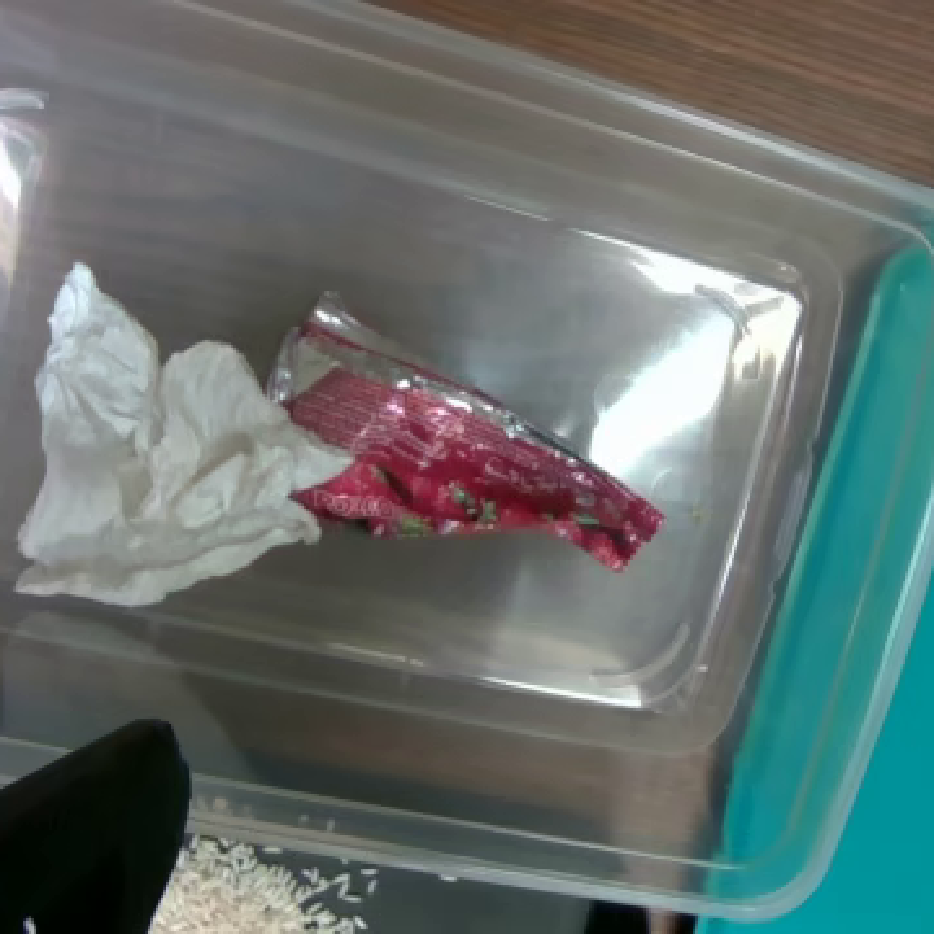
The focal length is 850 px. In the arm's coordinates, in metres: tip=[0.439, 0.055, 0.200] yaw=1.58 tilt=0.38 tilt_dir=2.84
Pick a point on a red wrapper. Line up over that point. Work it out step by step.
Red wrapper: at (460, 470)
Where the gripper would land: (519, 526)
Error right in the image ≈ -0.018 m
Error up in the image ≈ 0.018 m
Image right, in the arm's axes = (cos(yaw), sin(yaw)) = (cos(1.58), sin(1.58)) = (-0.009, 1.000)
Image up, in the arm's axes = (-sin(yaw), cos(yaw)) = (-1.000, -0.009)
Move = error right * image right + error up * image up = -0.018 * (-0.009, 1.000) + 0.018 * (-1.000, -0.009) = (-0.018, -0.018) m
Target = tip + move = (0.439, 0.055) + (-0.018, -0.018) = (0.421, 0.037) m
Distance to move = sqrt((-0.018)^2 + (-0.018)^2) = 0.025 m
Already lined up (within 0.02 m)? 0.025 >= 0.02, so no
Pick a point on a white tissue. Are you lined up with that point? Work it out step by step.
White tissue: at (182, 457)
Where the gripper would land: (519, 526)
Error right in the image ≈ -0.096 m
Error up in the image ≈ 0.022 m
Image right, in the arm's axes = (cos(yaw), sin(yaw)) = (cos(1.58), sin(1.58)) = (-0.009, 1.000)
Image up, in the arm's axes = (-sin(yaw), cos(yaw)) = (-1.000, -0.009)
Move = error right * image right + error up * image up = -0.096 * (-0.009, 1.000) + 0.022 * (-1.000, -0.009) = (-0.021, -0.096) m
Target = tip + move = (0.439, 0.055) + (-0.021, -0.096) = (0.418, -0.041) m
Distance to move = sqrt((-0.021)^2 + (-0.096)^2) = 0.098 m
Lined up (within 0.02 m)? 0.098 >= 0.02, so no
